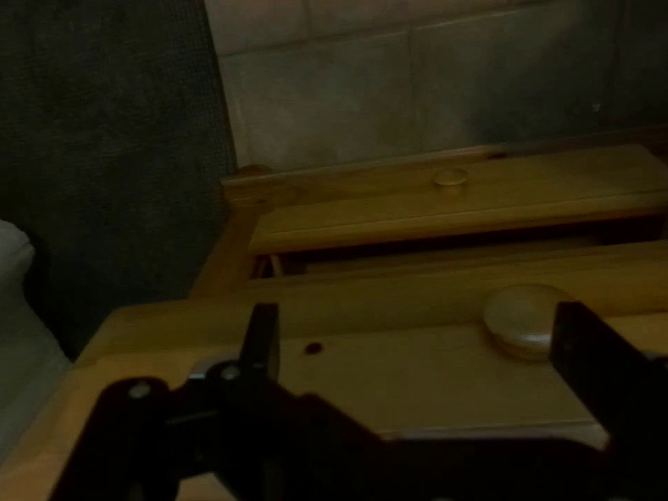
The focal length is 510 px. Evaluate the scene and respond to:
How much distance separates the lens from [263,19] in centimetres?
78.7

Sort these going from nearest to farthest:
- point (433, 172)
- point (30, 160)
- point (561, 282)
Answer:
point (561, 282) → point (433, 172) → point (30, 160)

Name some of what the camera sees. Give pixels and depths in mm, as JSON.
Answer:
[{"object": "round knob", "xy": [517, 316], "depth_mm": 245}]

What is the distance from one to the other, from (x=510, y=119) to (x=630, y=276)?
60.1 centimetres

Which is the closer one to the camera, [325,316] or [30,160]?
[325,316]

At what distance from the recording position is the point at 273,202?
0.802 meters

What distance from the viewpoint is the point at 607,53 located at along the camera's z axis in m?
0.766

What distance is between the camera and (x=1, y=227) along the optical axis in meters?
0.968

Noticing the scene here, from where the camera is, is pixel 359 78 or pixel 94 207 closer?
pixel 359 78

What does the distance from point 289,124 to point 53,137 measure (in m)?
0.428

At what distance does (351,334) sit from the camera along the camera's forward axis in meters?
0.277

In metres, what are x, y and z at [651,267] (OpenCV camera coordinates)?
(0.175, 0.009, 0.285)

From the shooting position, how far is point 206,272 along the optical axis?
66.4 centimetres

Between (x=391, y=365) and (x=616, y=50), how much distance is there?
729 mm

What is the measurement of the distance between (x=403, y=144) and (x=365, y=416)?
0.693 metres

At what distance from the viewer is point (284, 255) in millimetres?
666

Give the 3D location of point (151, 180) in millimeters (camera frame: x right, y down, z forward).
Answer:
(-338, -129, 938)

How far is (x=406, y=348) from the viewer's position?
0.261m
